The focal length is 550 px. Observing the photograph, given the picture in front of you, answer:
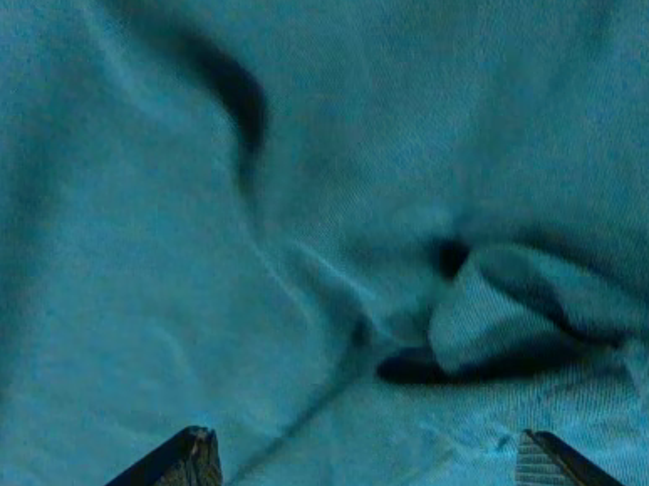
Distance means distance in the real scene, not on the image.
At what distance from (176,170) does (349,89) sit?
6.7cm

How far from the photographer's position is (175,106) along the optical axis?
17.5 cm

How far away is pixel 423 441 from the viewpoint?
0.180m

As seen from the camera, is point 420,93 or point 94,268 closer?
point 420,93

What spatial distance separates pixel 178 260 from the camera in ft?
0.648

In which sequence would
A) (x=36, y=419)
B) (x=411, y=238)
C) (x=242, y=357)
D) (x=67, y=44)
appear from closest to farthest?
1. (x=411, y=238)
2. (x=67, y=44)
3. (x=242, y=357)
4. (x=36, y=419)

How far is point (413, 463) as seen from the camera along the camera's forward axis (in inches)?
7.27

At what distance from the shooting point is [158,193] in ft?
0.625

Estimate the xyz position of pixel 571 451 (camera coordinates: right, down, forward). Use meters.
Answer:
(0.037, 0.031, 0.077)

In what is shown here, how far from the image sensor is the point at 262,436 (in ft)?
0.704

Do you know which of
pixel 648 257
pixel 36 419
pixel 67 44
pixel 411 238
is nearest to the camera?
pixel 648 257

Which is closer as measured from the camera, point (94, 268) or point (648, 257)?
point (648, 257)

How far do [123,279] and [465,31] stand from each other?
5.92 inches

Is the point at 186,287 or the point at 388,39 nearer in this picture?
the point at 388,39

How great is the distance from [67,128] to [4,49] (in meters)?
0.033

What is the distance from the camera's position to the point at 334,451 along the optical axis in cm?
19.7

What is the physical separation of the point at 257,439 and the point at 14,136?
14.5cm

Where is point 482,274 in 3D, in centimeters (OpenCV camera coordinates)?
(4.5, 0.9, 15.3)

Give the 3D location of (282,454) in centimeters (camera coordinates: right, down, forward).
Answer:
(-1.6, 8.2, 21.0)

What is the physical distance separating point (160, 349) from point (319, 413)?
6.9 cm

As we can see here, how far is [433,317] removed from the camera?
165 mm

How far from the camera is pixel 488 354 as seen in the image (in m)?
0.161
